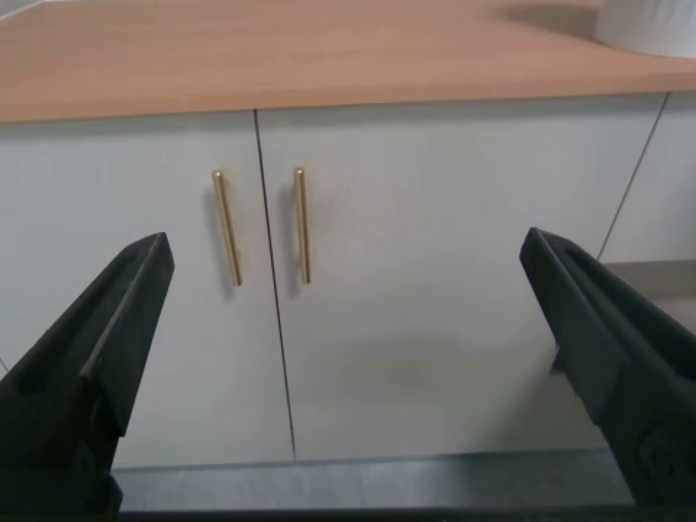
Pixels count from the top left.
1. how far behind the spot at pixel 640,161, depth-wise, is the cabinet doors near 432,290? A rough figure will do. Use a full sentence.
The range offset of the cabinet doors near 432,290 beyond the spot at pixel 640,161 is 87mm.
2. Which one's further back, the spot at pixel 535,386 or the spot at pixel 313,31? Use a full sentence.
Of the spot at pixel 535,386 and the spot at pixel 313,31, the one farther from the camera is the spot at pixel 535,386.
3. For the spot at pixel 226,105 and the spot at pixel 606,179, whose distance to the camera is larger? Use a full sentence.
Comparing the spot at pixel 606,179 and the spot at pixel 226,105, the more distant object is the spot at pixel 606,179.
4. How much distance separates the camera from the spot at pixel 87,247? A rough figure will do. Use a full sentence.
The range from the camera to the spot at pixel 87,247 is 515mm.
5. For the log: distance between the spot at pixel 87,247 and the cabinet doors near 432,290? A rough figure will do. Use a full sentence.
A straight line from the spot at pixel 87,247 to the cabinet doors near 432,290 would be 408mm long.
